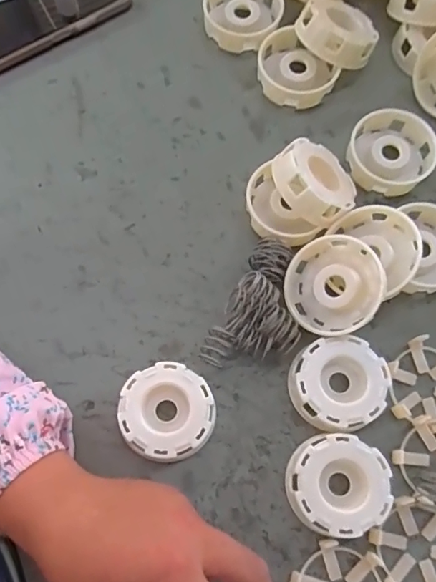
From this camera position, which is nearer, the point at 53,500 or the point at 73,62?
the point at 53,500

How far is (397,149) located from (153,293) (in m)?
0.228

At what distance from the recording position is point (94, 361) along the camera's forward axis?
1.118 ft

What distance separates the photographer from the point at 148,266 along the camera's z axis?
14.64 inches

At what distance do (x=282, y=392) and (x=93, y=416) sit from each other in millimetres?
136

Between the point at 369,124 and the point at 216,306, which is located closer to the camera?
the point at 216,306

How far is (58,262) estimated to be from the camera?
1.196 ft

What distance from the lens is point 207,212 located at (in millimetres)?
392

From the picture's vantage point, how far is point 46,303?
13.97 inches

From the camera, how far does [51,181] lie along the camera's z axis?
15.49 inches

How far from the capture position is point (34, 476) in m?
0.250

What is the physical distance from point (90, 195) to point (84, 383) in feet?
0.499

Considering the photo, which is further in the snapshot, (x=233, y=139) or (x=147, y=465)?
(x=233, y=139)

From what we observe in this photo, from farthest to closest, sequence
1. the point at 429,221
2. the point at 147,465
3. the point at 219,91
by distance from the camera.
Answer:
the point at 219,91 > the point at 429,221 > the point at 147,465

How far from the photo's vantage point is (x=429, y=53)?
1.393 feet

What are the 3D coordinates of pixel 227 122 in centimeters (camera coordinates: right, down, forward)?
(0.7, -13.8, 42.0)

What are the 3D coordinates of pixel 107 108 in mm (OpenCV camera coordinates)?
(-94, -151, 420)

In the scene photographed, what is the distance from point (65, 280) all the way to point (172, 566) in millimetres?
220

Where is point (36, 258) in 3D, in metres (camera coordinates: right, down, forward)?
(-0.140, -0.024, 0.366)

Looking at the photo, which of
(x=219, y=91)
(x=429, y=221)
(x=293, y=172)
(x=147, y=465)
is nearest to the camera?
(x=147, y=465)

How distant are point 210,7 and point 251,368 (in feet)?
1.074

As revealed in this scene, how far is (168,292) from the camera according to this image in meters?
0.364

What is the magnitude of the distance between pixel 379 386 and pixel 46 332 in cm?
23.9
